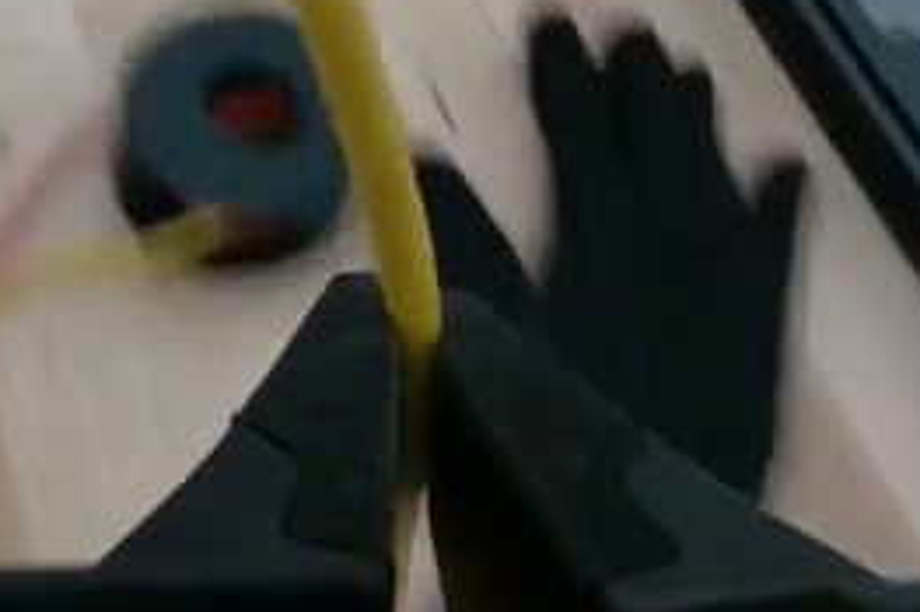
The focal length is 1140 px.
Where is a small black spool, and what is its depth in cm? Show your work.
Pixel: (232, 148)
Edges: (180, 27), (259, 263)
Size in pixels = sqrt((259 - 180)^2 + (263 - 27)^2) = 249 px
Real size: about 6.5 cm
Depth = focal length * real size / size in pixels = 1140 * 6.5 / 249 = 29.8 cm
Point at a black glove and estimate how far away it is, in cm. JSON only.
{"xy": [659, 306], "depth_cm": 30.1}
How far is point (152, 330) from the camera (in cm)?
28.6
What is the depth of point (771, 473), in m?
0.287
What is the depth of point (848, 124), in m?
0.359
